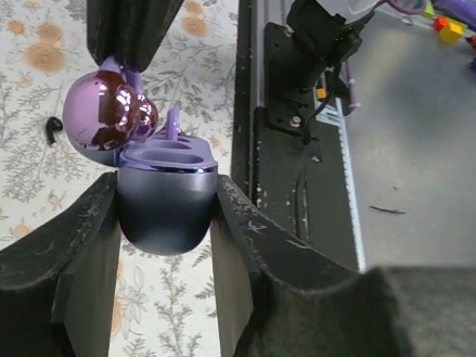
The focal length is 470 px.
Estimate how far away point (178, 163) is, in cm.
12.0
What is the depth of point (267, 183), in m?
0.532
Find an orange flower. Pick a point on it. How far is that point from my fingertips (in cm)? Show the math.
Where the fingertips would meet: pixel (164, 185), depth ≈ 14.9 cm
Orange flower: pixel (46, 59), depth ≈ 53.8 cm
Forward = object depth - fingertip depth = 53.8 - 14.9 = 38.9 cm
Right of the fingertips ≈ -14.3 cm
Down from the fingertips ≈ -9.6 cm
Distance = √(forward² + right² + down²) = √(38.9² + (-14.3)² + (-9.6)²) = 42.5 cm
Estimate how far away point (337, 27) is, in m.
0.519
